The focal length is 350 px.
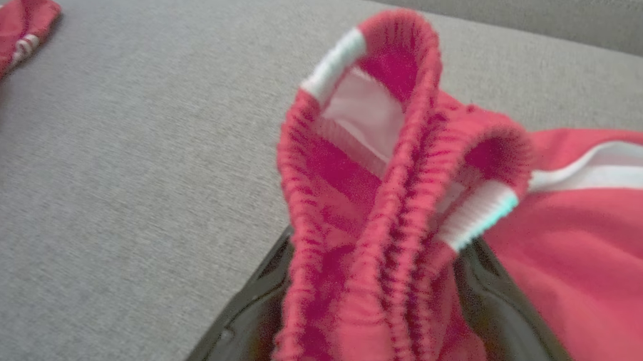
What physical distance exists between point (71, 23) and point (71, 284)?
0.264m

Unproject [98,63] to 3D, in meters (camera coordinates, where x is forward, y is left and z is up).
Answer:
(0.295, 0.173, 0.092)

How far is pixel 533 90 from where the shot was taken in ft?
0.703

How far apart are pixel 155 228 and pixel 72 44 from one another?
0.720 ft

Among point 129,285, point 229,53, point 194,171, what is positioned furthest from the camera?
point 229,53

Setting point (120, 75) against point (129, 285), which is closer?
point (129, 285)

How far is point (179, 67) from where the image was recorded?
0.278 m

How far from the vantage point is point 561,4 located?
0.315m

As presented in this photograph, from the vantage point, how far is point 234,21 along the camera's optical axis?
12.09 inches

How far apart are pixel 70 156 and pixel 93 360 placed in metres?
0.131

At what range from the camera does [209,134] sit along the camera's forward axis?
23.2 cm

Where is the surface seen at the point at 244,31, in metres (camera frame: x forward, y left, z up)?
(0.296, 0.062, 0.122)

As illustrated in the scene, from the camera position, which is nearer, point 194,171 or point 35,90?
point 194,171

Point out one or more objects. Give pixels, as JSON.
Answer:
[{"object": "bunched red shorts", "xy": [407, 213]}]

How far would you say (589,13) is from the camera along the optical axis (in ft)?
1.001

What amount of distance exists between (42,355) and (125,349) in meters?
0.040

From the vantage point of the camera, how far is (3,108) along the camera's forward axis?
280 millimetres

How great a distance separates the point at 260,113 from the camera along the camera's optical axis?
237mm
